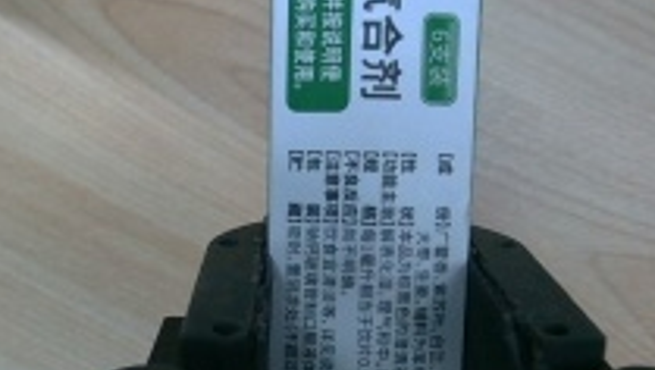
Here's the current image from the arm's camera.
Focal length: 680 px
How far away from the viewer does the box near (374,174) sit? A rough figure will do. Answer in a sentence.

From the viewpoint of this photo, the box near (374,174) is 9 cm away.

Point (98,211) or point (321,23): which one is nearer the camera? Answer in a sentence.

For point (98,211) versus point (321,23), closer to the camera is point (321,23).

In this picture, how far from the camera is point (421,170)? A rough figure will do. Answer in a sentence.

The scene depth at point (421,170) is 9 cm.

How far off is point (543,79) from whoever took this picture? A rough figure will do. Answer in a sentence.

From where the picture was taken, point (543,79) is about 18 cm away.

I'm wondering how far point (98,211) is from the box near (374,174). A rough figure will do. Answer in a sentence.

Point (98,211) lies at a distance from the box near (374,174) of about 12 cm.

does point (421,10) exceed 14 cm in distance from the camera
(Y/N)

N.

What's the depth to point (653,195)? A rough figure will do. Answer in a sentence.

Measured from the camera, point (653,195) is 18 cm away.

